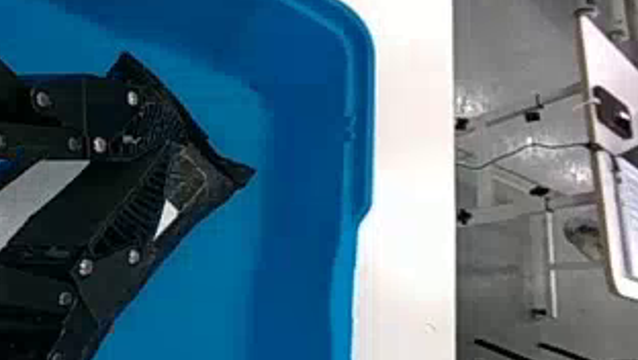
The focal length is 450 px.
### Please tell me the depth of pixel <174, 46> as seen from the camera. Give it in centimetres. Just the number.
26.0

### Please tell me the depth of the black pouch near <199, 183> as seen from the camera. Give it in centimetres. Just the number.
21.9

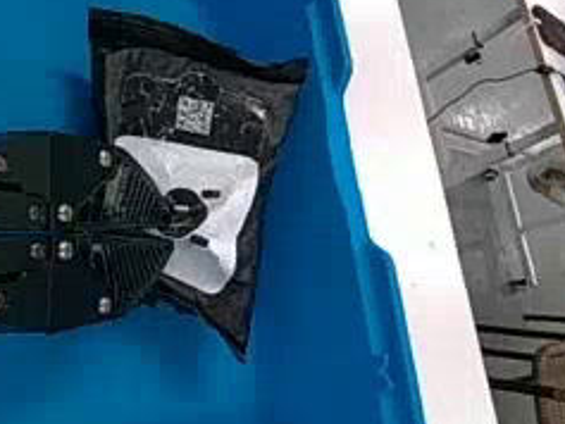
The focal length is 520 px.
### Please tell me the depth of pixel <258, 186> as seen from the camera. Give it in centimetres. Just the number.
20.8

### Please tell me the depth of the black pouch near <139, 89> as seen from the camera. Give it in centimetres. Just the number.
19.2

